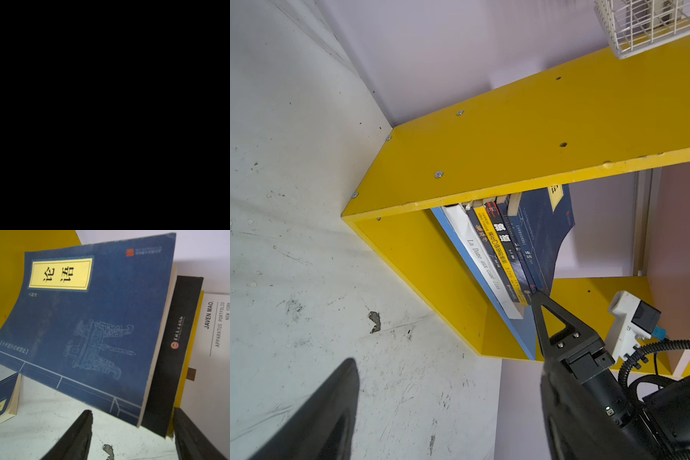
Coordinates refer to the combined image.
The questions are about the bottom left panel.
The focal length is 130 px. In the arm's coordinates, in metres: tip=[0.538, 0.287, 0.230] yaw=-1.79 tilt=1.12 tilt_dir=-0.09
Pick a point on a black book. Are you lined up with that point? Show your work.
Black book: at (170, 353)
Going straight down, the gripper lands at: (129, 414)
Offset right in the picture ≈ 0.037 m
Offset up in the picture ≈ 0.042 m
Picture right, in the arm's axes = (cos(yaw), sin(yaw)) = (cos(-1.79), sin(-1.79)) = (-0.217, -0.976)
Picture up, in the arm's axes = (-sin(yaw), cos(yaw)) = (0.976, -0.217)
Move = offset right * picture right + offset up * picture up = 0.037 * (-0.217, -0.976) + 0.042 * (0.976, -0.217) = (0.033, -0.045) m
Goal = tip + move = (0.538, 0.287) + (0.033, -0.045) = (0.571, 0.242) m
Length of the move = sqrt(0.033^2 + (-0.045)^2) = 0.056 m
Lined up (within 0.02 m)? 0.056 >= 0.02, so no
